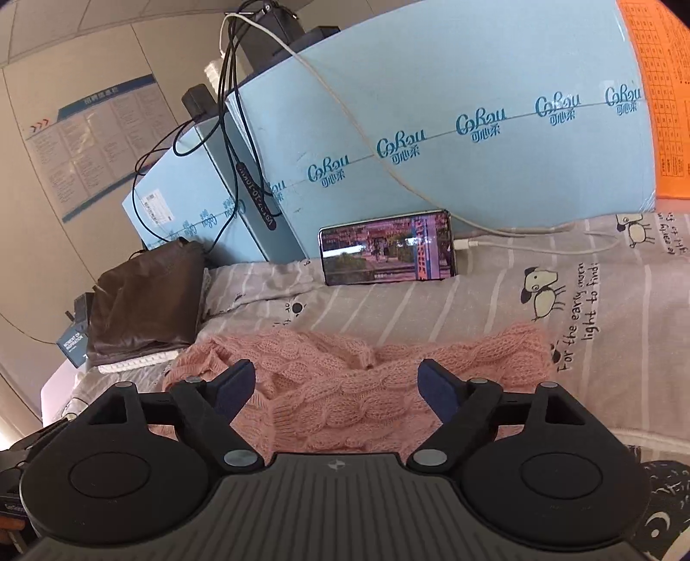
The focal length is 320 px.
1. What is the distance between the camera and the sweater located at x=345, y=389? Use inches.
~8.4in
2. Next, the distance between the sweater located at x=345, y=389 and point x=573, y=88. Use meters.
~0.341m
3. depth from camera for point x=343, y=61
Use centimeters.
~26.1cm
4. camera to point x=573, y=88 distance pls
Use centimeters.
~19.8cm
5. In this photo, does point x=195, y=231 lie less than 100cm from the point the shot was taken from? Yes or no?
Yes
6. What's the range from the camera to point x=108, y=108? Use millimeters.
~1609mm
